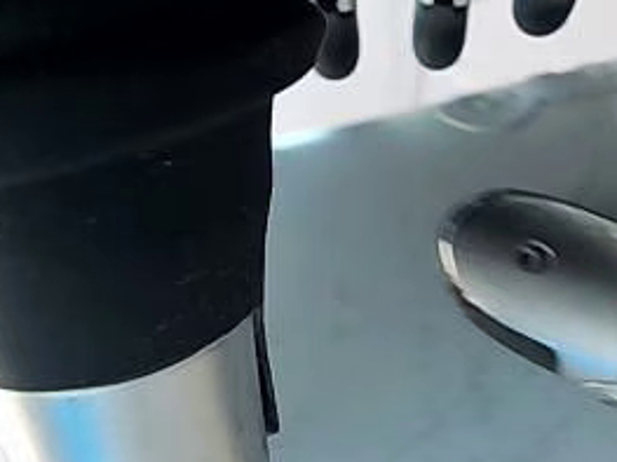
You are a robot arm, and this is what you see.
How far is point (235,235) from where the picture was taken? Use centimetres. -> about 6 centimetres
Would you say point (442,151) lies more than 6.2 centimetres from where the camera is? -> yes
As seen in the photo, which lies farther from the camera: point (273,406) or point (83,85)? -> point (273,406)
